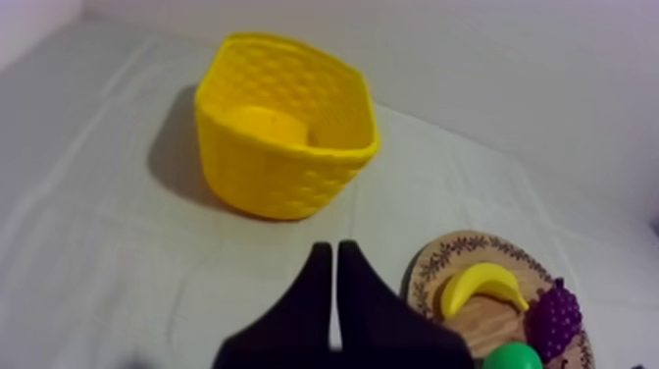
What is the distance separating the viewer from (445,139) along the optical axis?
74.4 cm

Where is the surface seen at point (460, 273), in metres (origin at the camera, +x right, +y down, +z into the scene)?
(0.152, 0.100, 0.413)

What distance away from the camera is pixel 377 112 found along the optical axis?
0.723 m

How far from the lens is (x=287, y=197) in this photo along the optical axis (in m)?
0.388

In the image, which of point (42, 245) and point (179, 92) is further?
point (179, 92)

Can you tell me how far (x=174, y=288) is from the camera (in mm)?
317

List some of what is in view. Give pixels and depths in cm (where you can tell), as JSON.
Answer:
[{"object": "banana", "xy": [481, 288], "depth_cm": 43.1}, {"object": "board", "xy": [432, 269], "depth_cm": 43.6}, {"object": "basket", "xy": [284, 138]}]

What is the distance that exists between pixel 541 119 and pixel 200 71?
71.7 cm

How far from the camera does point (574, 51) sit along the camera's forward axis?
64.4cm

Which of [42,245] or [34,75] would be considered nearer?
[42,245]

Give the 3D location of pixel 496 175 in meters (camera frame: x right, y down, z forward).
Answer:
(0.339, -0.024, 0.716)

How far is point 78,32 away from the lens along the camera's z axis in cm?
57.5

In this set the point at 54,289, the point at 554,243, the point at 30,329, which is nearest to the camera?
the point at 30,329

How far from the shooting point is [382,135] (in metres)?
0.659

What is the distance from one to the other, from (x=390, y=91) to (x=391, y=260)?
0.398m

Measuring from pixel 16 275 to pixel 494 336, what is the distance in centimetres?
51.6

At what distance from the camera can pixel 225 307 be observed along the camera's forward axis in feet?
1.058

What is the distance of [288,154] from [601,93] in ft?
2.546
